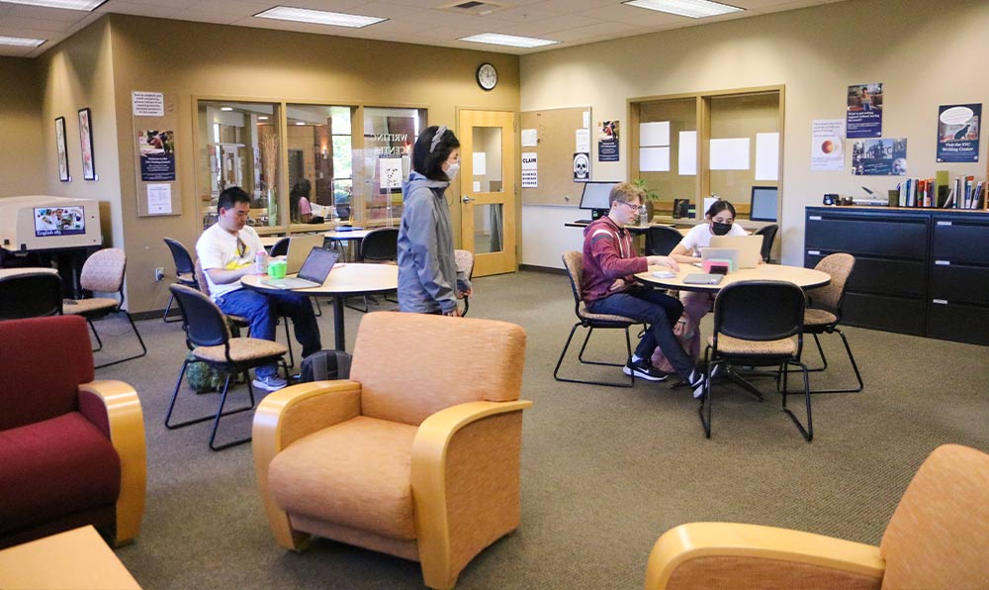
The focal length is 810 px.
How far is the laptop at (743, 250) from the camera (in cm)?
525.8
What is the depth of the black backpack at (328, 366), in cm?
448.0
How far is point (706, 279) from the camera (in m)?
4.746
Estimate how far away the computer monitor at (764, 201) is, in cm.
818.0
